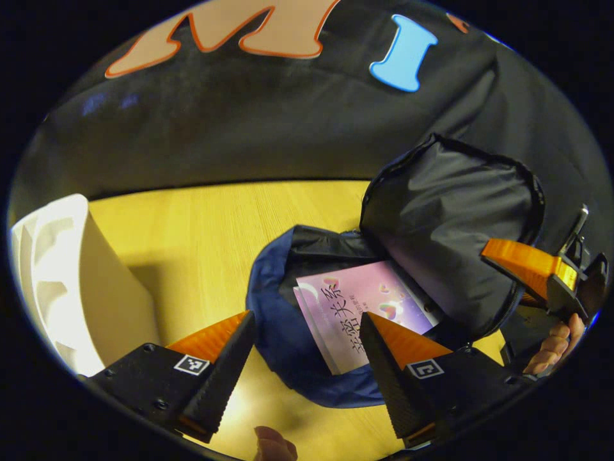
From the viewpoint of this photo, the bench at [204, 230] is 356 mm away.
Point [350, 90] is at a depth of 328 mm.
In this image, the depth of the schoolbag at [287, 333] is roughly 199 mm.
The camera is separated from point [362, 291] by 248 mm.
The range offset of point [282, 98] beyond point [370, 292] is 56 mm.
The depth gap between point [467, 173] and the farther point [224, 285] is 118 mm.
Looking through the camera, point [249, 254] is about 351 mm away.
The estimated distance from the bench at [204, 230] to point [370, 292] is 313 mm.
